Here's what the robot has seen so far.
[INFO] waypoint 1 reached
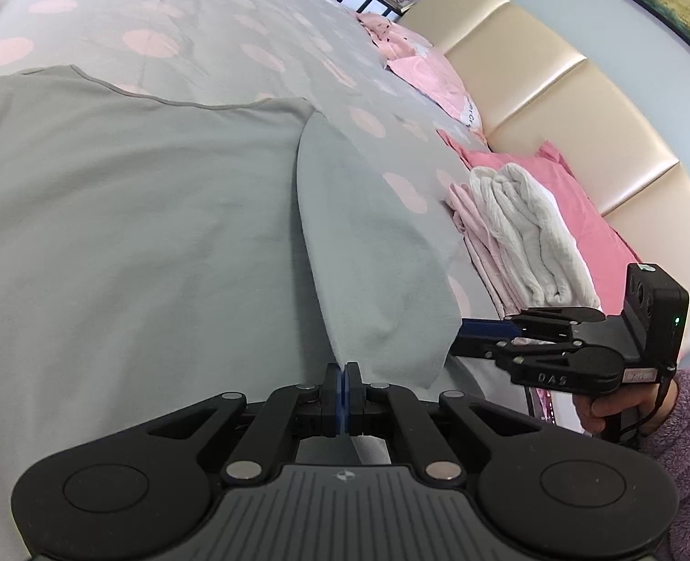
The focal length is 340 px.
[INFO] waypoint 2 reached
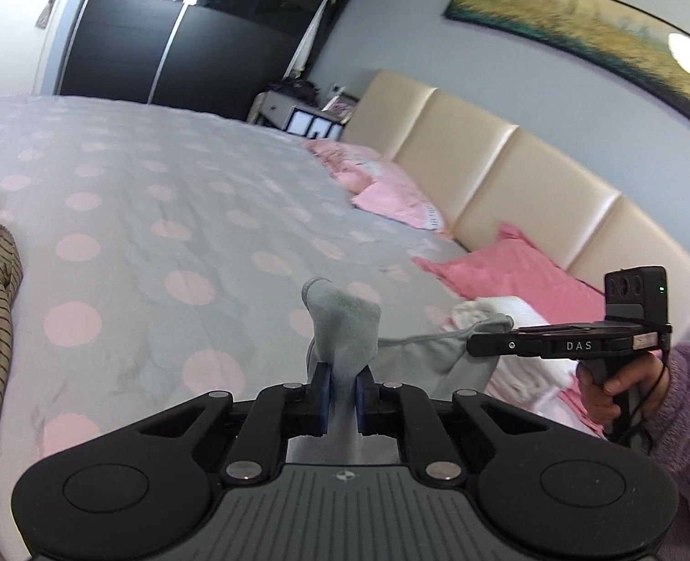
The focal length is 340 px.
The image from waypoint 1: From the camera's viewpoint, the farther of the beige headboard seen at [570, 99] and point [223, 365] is the beige headboard seen at [570, 99].
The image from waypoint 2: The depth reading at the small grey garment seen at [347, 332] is 155 mm.
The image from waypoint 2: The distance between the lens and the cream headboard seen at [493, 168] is 1143 mm.
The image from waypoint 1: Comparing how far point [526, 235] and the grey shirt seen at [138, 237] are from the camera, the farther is point [526, 235].
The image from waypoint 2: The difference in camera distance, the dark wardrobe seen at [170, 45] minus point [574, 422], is 985 mm.
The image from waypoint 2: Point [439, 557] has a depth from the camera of 36 mm.
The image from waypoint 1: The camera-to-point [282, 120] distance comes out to 312 mm.
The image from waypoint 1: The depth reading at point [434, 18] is 1190 mm.
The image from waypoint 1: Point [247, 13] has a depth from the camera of 474 mm.
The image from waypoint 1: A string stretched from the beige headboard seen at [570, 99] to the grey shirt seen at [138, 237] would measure 1195 mm.
